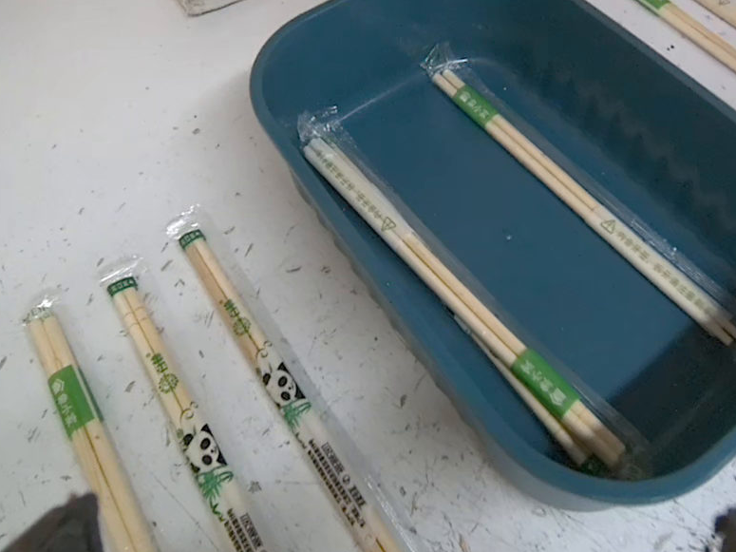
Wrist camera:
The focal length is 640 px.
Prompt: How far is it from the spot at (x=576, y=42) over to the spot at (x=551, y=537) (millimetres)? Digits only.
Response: 212

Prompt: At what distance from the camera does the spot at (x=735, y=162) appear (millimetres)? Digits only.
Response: 261

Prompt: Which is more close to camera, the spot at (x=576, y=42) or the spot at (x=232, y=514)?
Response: spot at (x=232, y=514)

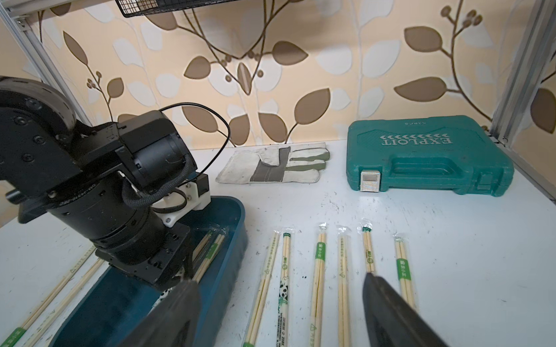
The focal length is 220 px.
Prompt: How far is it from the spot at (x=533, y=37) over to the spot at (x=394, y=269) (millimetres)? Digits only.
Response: 490

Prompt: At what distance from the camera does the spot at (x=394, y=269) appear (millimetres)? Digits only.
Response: 299

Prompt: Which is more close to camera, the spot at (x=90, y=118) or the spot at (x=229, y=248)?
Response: spot at (x=229, y=248)

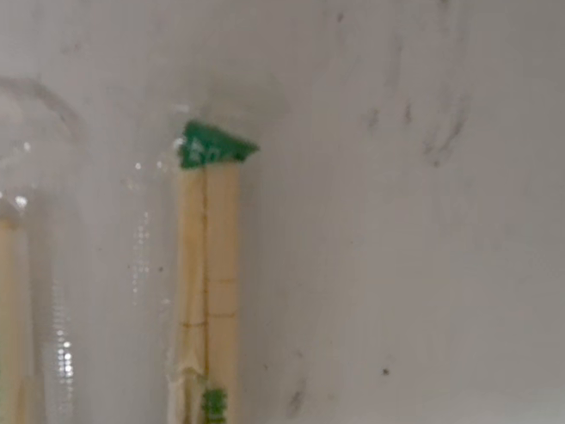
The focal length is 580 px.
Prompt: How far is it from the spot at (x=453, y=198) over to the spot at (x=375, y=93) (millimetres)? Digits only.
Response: 23

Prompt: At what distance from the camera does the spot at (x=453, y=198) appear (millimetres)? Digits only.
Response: 111

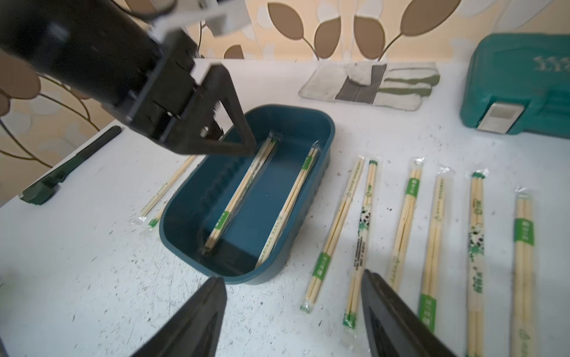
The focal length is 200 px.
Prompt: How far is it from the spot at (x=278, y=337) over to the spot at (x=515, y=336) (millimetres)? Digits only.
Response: 206

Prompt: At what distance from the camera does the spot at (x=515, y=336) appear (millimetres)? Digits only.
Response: 169

